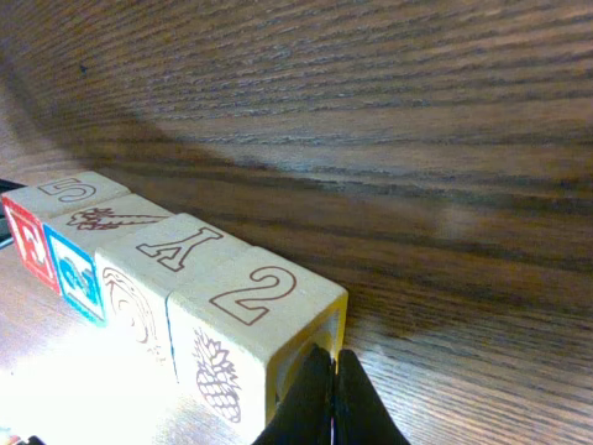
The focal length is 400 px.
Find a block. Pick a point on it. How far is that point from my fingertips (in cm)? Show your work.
Where the fingertips would meet: pixel (329, 368), depth ~ 9.5 cm
Block: pixel (261, 309), depth ~ 8.9 cm
Ahead = object depth - fingertip depth = 8.9 - 9.5 = -0.6 cm
Right of the fingertips ~ -1.5 cm
Down from the fingertips ~ -1.5 cm
Distance = sqrt(ahead**2 + right**2 + down**2) = sqrt((-0.6)**2 + (-1.5)**2 + (-1.5)**2) = 2.2 cm
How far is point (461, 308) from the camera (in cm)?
8.2
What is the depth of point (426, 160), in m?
0.076
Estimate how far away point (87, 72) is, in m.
0.134
